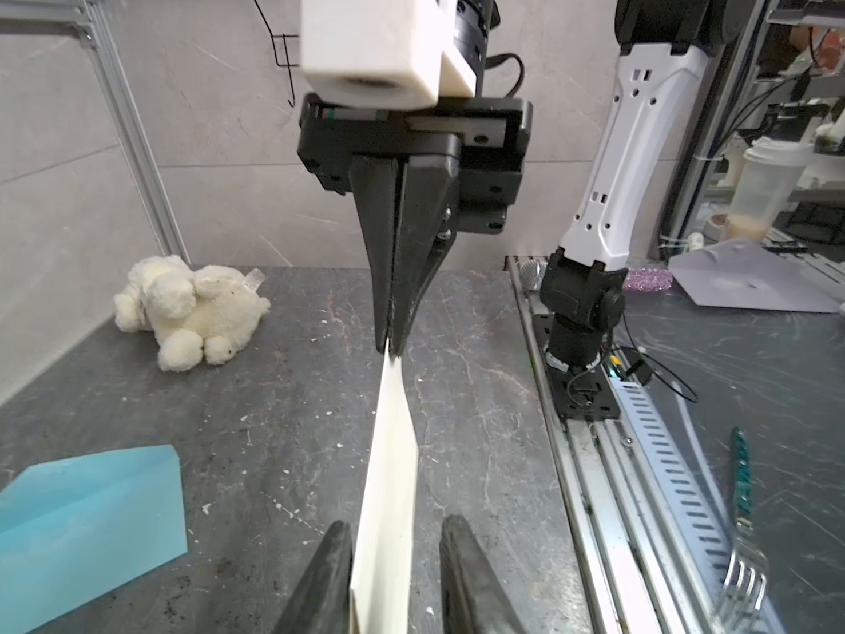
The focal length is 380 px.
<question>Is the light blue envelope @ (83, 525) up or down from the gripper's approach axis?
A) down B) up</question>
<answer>A</answer>
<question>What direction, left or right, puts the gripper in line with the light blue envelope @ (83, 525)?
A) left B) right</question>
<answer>A</answer>
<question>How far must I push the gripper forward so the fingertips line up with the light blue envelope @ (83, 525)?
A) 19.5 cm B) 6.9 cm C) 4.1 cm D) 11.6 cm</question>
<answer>A</answer>
